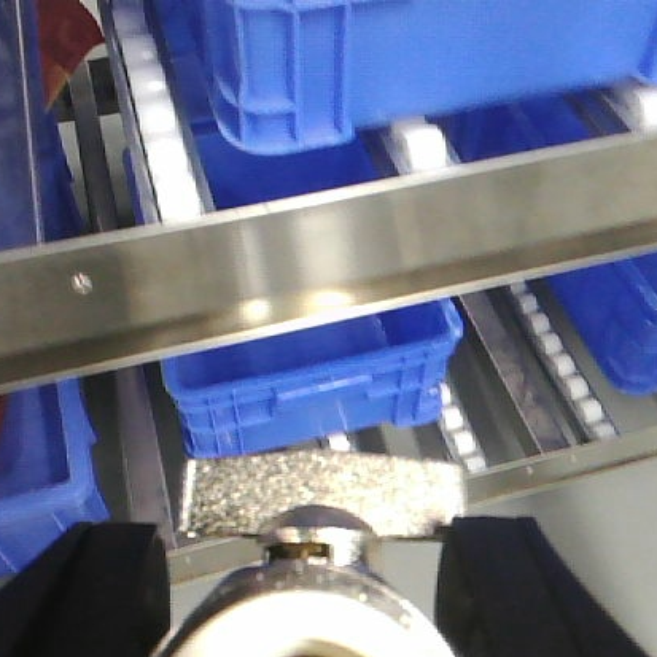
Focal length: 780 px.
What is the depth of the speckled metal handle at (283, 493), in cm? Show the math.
Actual size ≈ 4.9 cm
Edge pixels: (183, 493), (465, 493)
Size in pixels = 465 - 183 = 282 px
Distance from the camera = focal length * actual size / size in pixels = 780 * 4.9 / 282 = 13.6 cm
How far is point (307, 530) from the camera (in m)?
0.12
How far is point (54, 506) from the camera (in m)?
0.75
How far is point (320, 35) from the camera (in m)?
0.43
